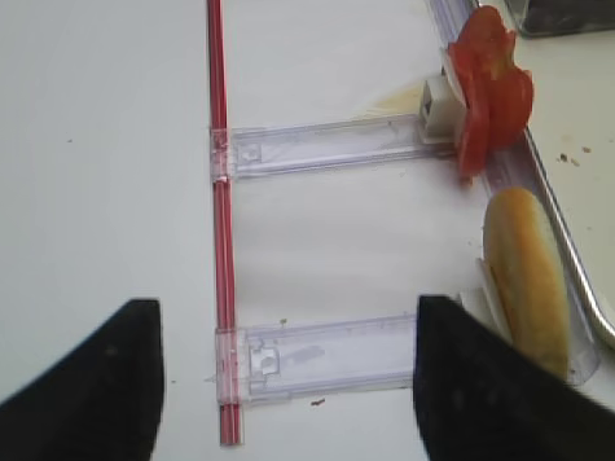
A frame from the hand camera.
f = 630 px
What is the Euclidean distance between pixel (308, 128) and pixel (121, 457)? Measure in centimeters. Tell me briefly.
Measured point to point, pixel (308, 128) and pixel (121, 457) are 33.2 cm apart.
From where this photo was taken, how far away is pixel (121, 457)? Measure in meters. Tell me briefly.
Pixel (121, 457) is at a depth of 0.095 m.
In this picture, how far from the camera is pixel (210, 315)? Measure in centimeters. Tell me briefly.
Pixel (210, 315) lies at roughly 35.0 cm from the camera.
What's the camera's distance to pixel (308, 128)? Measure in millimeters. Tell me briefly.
Pixel (308, 128) appears at a camera distance of 410 mm.
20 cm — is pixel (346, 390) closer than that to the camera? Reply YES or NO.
NO
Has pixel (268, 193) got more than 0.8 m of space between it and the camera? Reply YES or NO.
NO
